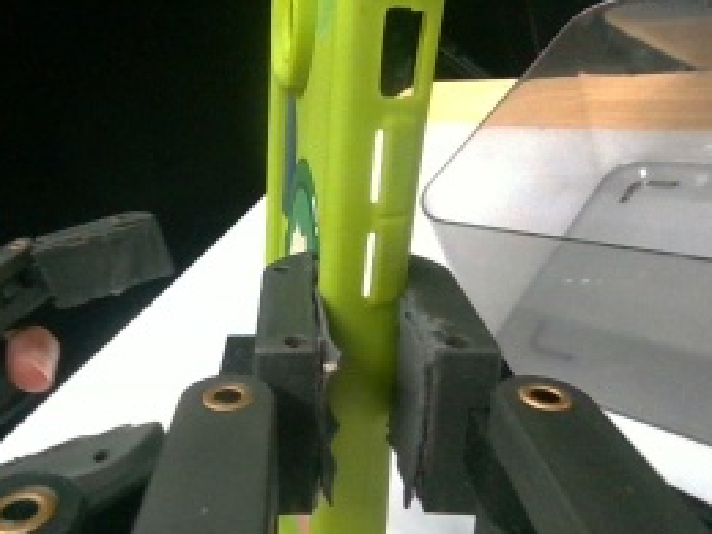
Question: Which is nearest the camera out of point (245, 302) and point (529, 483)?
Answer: Point (529, 483)

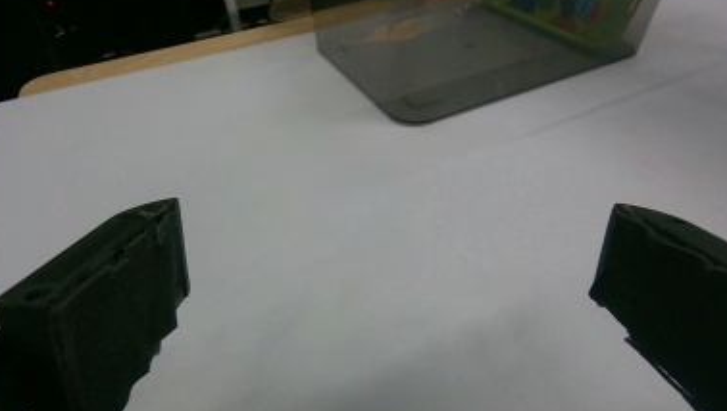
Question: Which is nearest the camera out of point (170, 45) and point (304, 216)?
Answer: Point (304, 216)

